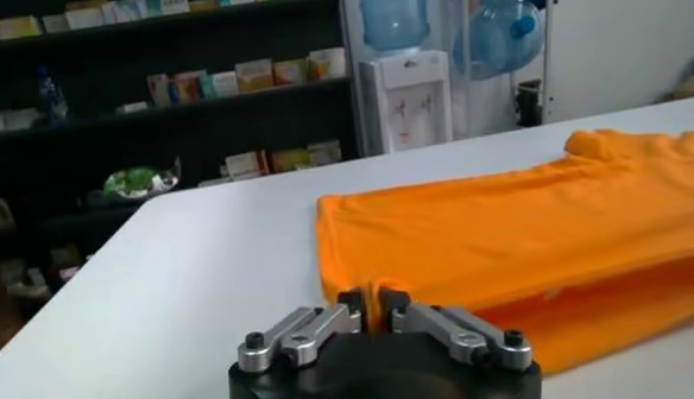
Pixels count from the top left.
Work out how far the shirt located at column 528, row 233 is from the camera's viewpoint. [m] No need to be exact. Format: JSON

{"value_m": 0.3}

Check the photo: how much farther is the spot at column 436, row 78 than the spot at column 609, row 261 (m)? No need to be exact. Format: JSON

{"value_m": 1.2}

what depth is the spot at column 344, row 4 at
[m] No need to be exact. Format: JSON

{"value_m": 1.6}

